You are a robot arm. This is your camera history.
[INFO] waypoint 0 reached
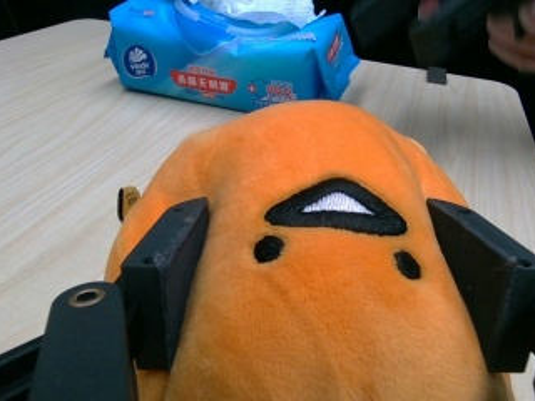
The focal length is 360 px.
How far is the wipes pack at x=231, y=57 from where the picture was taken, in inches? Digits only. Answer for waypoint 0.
11.4
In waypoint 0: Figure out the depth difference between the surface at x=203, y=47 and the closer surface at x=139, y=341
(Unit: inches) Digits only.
8.8
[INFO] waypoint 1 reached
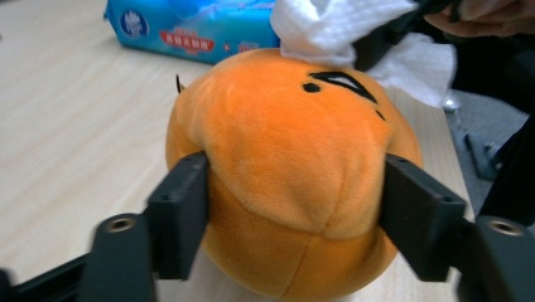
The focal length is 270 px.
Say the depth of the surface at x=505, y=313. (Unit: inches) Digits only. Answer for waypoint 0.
2.6
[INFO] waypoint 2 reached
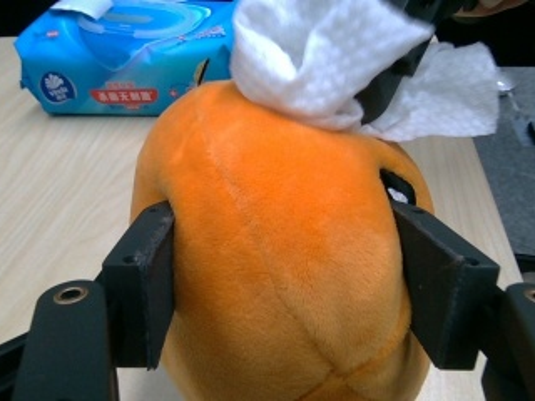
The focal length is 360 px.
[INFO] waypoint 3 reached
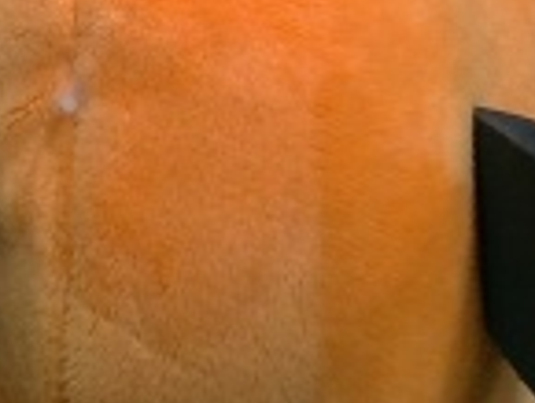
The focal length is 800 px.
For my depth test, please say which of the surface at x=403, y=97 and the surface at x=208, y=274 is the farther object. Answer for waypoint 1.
surface at x=403, y=97
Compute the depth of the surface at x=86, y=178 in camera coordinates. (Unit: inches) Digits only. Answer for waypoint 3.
2.9
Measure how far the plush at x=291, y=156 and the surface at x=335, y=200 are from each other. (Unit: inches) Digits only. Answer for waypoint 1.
0.7
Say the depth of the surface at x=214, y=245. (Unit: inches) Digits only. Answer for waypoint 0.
3.3
